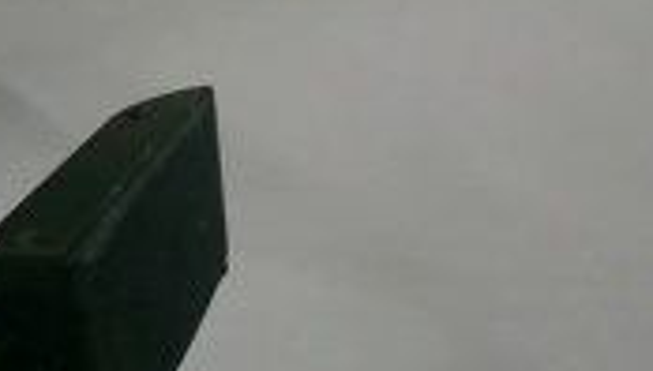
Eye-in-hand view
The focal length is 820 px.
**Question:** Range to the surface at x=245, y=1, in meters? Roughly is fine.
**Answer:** From where the picture was taken, the surface at x=245, y=1 is about 0.27 m away.

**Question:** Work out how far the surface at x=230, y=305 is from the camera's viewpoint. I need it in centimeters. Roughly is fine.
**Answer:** From where the picture was taken, the surface at x=230, y=305 is about 21 cm away.

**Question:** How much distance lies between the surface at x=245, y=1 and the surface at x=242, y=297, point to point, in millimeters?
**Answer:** Measured in 3D, the distance from the surface at x=245, y=1 to the surface at x=242, y=297 is 104 mm.

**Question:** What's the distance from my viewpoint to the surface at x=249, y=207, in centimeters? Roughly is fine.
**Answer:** The surface at x=249, y=207 sits 22 cm from the camera.

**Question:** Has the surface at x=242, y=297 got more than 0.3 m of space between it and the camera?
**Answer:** No

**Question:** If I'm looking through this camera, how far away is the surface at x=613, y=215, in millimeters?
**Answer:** The depth of the surface at x=613, y=215 is 189 mm.

